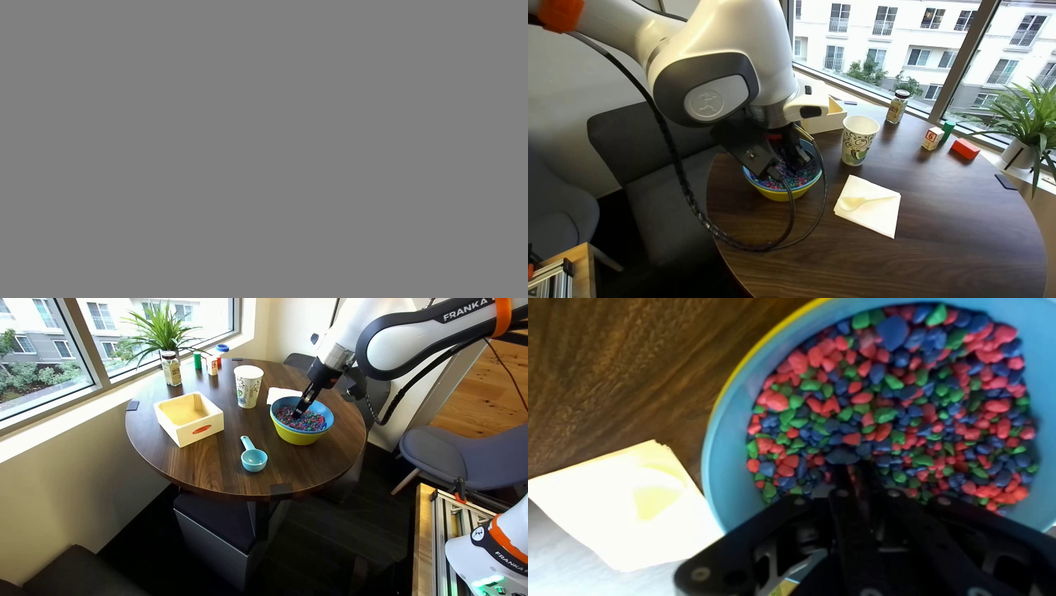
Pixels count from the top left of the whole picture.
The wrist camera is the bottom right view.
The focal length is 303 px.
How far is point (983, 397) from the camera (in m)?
0.151
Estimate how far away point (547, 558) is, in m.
0.282
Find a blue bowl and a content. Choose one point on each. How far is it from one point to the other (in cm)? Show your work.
Blue bowl: at (730, 463), depth ≈ 14.5 cm
Content: at (891, 410), depth ≈ 13.9 cm
Offset across the image ≈ 7.9 cm
Depth offset = 14.5 - 13.9 = 0.6 cm
Straight-line distance = √(offset across the image² + depth offset²) = √(7.9² + 0.6²) = 7.9 cm
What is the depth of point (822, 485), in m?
0.174
